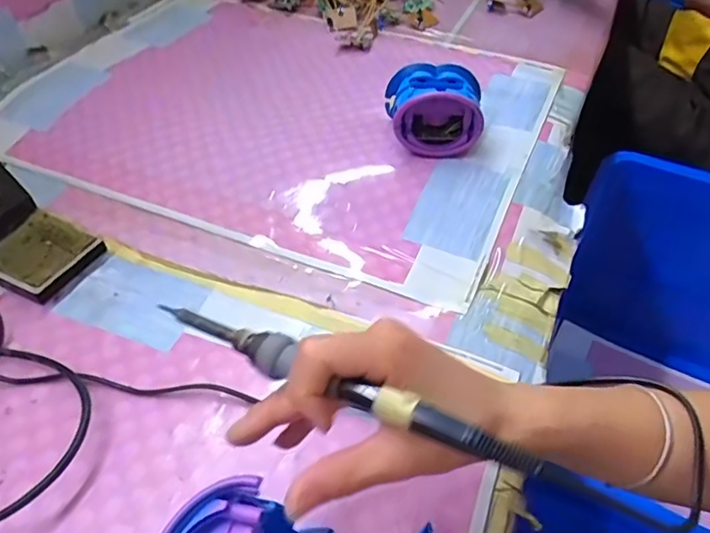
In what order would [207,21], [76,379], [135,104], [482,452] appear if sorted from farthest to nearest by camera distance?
1. [207,21]
2. [135,104]
3. [76,379]
4. [482,452]

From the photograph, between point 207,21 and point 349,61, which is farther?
point 207,21

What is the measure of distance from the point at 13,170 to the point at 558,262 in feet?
1.716

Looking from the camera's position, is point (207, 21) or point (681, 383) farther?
point (681, 383)

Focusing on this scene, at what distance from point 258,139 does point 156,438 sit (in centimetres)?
31.1

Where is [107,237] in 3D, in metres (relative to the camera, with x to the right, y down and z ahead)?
(-0.216, -0.025, 0.511)

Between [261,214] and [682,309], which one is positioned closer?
[261,214]

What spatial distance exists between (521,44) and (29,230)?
25.87 inches

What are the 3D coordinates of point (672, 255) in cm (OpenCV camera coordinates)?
(46.6, -1.7, 80.1)

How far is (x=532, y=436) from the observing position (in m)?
0.281

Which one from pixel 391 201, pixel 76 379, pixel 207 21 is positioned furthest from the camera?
pixel 207 21

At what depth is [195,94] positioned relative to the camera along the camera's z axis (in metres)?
0.629

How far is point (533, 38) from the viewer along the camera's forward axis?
2.570ft

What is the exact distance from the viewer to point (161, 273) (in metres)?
0.471

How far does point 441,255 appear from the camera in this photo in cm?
47.6

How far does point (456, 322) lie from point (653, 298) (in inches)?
23.12

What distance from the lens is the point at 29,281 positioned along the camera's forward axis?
0.449m

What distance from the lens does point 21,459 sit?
0.373 meters

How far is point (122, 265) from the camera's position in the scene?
18.92 inches

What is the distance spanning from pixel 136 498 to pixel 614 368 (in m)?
0.776

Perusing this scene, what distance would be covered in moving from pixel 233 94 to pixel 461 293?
35.0cm

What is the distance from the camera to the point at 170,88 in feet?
2.081

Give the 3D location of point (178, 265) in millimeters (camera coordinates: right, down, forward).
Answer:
(-146, -1, 484)
